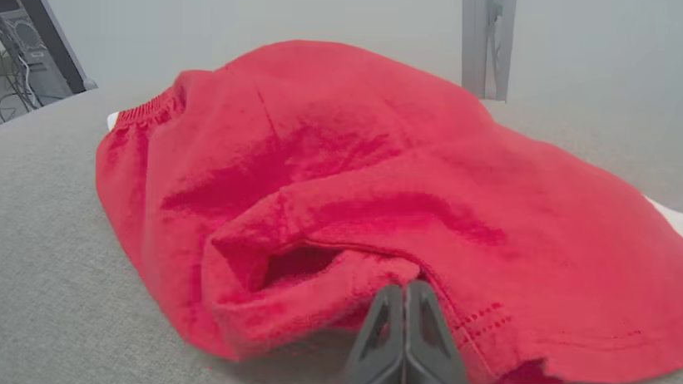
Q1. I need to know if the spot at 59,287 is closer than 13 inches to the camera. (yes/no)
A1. Yes

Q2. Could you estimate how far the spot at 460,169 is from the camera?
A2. Around 6.9 inches

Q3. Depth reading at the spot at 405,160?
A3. Around 7.0 inches

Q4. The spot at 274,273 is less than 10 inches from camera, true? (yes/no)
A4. Yes

